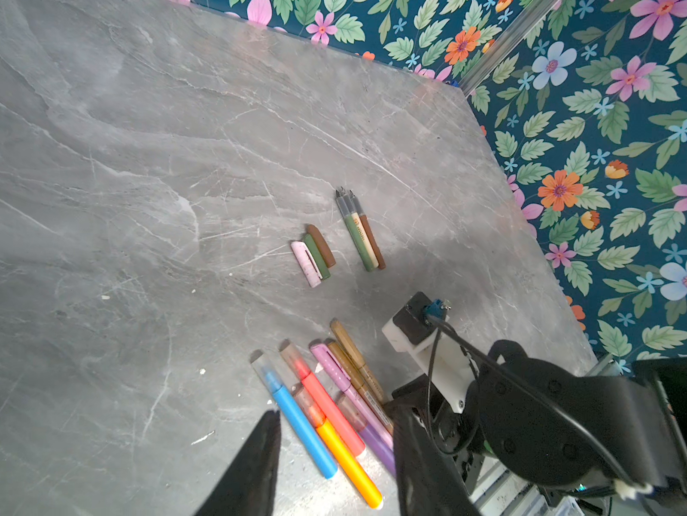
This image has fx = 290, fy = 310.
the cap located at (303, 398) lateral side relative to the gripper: Left
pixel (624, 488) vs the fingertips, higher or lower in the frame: Lower
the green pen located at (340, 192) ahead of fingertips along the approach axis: 369 mm
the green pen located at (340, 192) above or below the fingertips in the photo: Above
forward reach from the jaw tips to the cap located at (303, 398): 143 mm
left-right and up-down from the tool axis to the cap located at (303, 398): Left: 34 mm, down: 160 mm
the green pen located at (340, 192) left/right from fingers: Right: 7 mm
